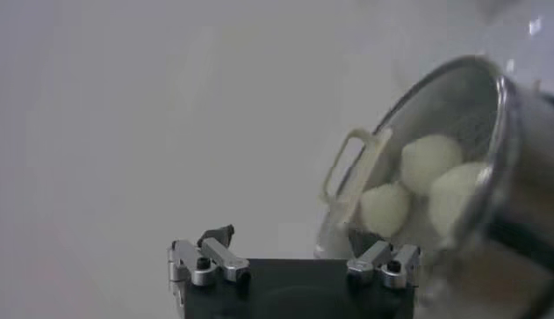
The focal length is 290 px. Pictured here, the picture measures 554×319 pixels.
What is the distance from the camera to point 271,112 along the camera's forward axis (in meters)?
0.664

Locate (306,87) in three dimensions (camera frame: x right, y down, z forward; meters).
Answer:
(0.070, -0.168, 0.677)

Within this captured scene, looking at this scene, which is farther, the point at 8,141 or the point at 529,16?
the point at 529,16

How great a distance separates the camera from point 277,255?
24.60 inches

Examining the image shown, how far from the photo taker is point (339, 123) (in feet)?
2.206

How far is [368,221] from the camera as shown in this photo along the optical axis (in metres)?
0.385

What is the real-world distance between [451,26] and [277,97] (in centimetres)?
47.8

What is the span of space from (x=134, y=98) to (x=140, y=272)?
371mm

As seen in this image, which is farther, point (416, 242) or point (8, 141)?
point (8, 141)

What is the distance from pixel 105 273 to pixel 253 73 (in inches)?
20.97

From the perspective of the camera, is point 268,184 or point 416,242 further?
point 268,184

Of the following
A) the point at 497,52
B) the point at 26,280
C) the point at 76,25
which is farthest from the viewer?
the point at 497,52

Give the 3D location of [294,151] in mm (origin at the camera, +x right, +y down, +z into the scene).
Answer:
(40, -18, 657)

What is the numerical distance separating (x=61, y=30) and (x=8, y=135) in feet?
0.816

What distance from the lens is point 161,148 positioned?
0.632 m

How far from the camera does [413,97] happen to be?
0.367 meters

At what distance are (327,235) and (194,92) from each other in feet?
1.451

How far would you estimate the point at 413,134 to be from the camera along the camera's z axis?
1.276ft

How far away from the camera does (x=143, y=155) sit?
62.6 centimetres

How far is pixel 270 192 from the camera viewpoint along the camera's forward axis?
64.1cm

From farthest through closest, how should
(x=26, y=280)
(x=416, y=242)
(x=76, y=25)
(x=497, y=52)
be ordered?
(x=497, y=52)
(x=76, y=25)
(x=26, y=280)
(x=416, y=242)

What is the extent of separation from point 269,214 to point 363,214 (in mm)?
280

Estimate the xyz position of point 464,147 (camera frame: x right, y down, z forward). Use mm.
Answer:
(211, -14, 321)
